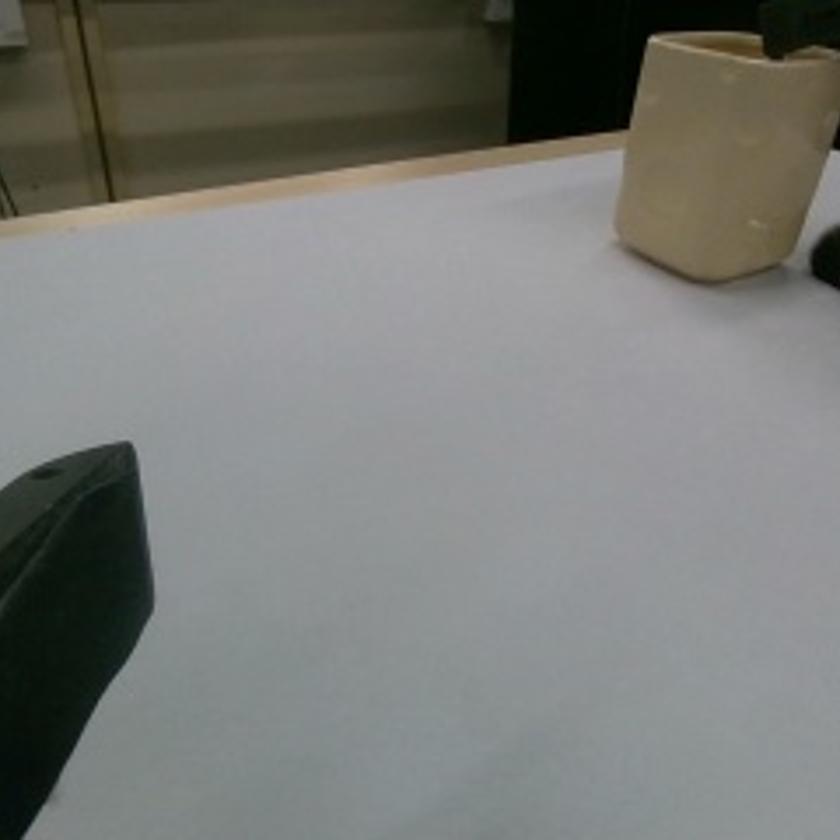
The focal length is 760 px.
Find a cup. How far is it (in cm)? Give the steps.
Position in the image: (736, 113)
Edges: (627, 136), (819, 176)
Apparent size = √((819 - 627)² + (176 - 136)²) = 196 px
Real size ≈ 9.7 cm
Depth = focal length × real size / apparent size = 760 × 9.7 / 196 = 37.6 cm
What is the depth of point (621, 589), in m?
0.217
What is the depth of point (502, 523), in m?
0.237
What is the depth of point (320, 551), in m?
0.223
